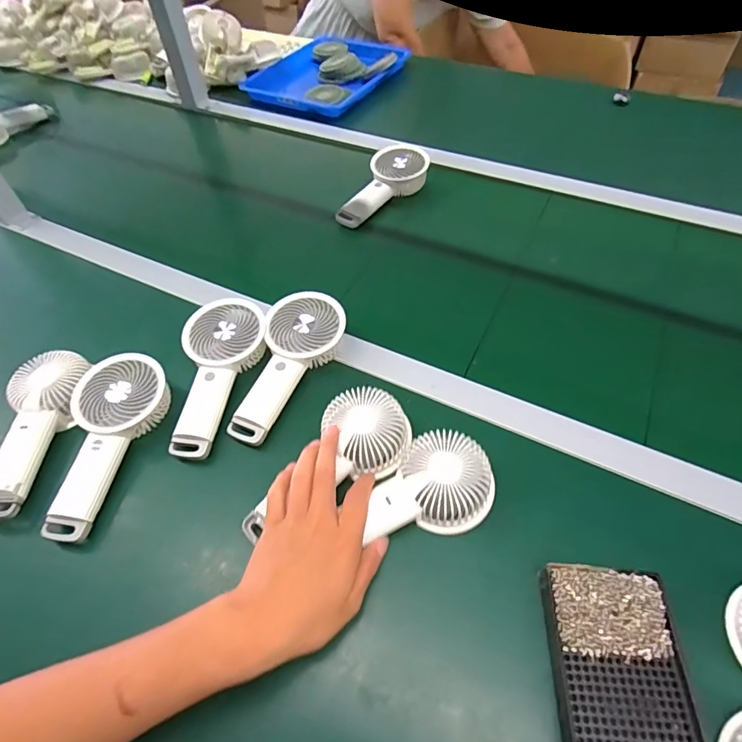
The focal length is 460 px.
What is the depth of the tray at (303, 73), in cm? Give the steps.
Endpoints: (238, 86), (411, 55)
True span ~ 38.0 cm
Apparent span = sqrt((411 - 238)**2 + (86 - 55)**2) = 176 px
Depth = focal length * true span / apparent span = 460 * 38.0 / 176 = 99.3 cm
